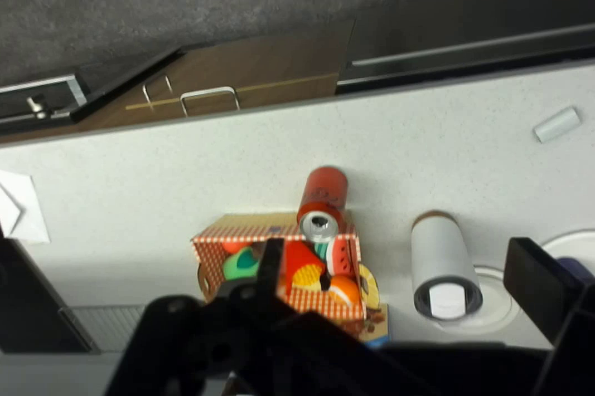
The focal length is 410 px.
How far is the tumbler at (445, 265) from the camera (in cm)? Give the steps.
Real span ≈ 8.1 cm
Endpoints: (411, 274), (470, 260)
Span in pixels = √((470 − 411)² + (274 − 260)²) = 61 px
Distance from the camera = focal length × real span / span in pixels = 410 × 8.1 / 61 = 54.4 cm
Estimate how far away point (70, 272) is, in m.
0.89
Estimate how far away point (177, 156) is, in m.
0.68
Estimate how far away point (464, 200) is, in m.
0.65
